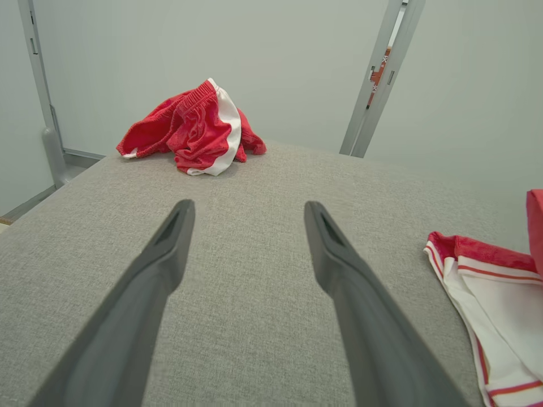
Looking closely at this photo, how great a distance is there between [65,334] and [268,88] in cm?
75.0

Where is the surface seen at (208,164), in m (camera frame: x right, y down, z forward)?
(-0.084, -0.053, 0.361)

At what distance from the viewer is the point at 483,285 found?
296mm

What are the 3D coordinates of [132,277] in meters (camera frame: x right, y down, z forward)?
(-0.037, 0.020, 0.070)

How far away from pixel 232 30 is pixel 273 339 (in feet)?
2.503

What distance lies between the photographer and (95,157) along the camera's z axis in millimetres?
946

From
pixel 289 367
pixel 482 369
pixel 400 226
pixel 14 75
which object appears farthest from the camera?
pixel 14 75

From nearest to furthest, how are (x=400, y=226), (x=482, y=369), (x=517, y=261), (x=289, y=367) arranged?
(x=289, y=367) → (x=482, y=369) → (x=517, y=261) → (x=400, y=226)

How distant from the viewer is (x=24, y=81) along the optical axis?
56.5cm

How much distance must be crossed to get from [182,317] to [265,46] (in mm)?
730

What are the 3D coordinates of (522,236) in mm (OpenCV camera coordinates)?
(330, 43, 390)

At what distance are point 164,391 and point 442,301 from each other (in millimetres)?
252

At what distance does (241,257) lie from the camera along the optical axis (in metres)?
0.271

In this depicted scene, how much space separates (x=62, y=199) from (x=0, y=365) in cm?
19.1

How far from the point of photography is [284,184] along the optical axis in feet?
1.274

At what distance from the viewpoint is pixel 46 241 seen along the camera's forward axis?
0.808 ft

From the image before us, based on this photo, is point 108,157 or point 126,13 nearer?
point 108,157

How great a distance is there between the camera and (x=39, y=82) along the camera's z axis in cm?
61.2

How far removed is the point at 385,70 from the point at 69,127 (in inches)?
40.60

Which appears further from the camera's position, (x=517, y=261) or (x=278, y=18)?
(x=278, y=18)

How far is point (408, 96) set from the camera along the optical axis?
30.36 inches

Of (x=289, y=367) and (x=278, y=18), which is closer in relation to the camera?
(x=289, y=367)

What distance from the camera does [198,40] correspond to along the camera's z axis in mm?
729
